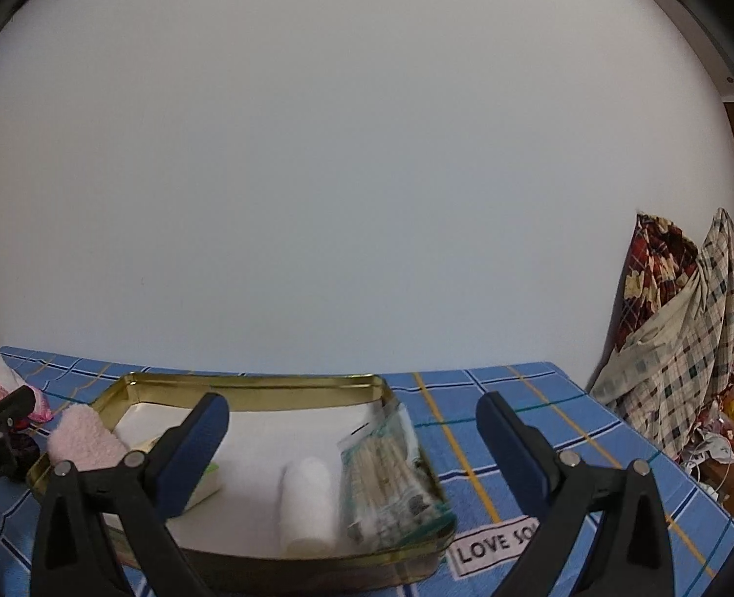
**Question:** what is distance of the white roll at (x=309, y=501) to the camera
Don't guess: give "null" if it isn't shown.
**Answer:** About 163 mm.

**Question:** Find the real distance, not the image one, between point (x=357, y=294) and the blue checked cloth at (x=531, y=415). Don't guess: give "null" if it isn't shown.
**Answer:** About 270 mm.

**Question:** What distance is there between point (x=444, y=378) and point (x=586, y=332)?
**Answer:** About 315 mm.

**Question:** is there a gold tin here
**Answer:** Yes.

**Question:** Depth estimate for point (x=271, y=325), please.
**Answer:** About 382 mm.

